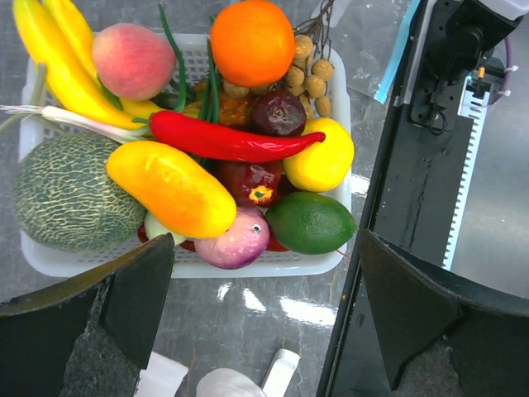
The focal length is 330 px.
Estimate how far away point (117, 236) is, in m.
0.311
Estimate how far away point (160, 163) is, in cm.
27.1
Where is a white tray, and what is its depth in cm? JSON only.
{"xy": [52, 262], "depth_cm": 33.2}
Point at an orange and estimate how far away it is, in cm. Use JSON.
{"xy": [252, 33], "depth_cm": 26.4}
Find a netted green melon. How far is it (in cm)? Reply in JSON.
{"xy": [70, 207], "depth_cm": 27.2}
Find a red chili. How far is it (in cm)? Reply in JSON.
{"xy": [197, 136], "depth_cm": 27.9}
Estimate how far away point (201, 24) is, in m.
0.468
